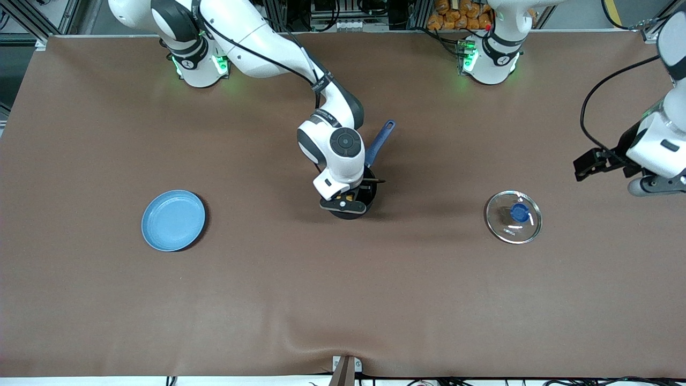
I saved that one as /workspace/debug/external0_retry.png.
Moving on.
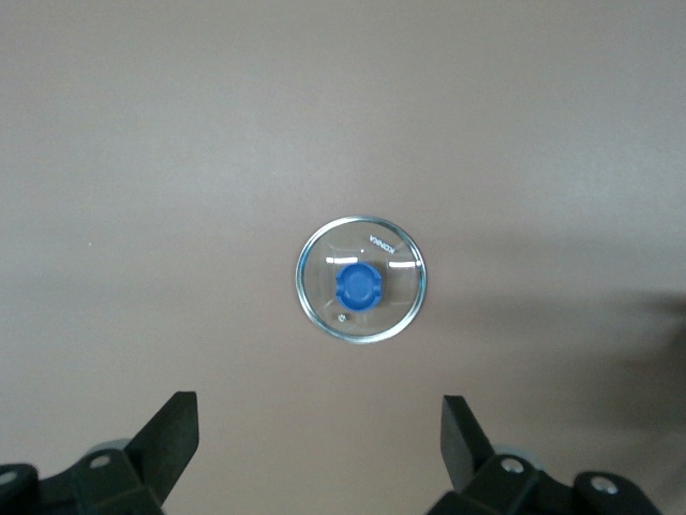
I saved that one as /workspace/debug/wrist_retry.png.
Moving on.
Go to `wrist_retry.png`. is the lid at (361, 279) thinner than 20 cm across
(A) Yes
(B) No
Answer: A
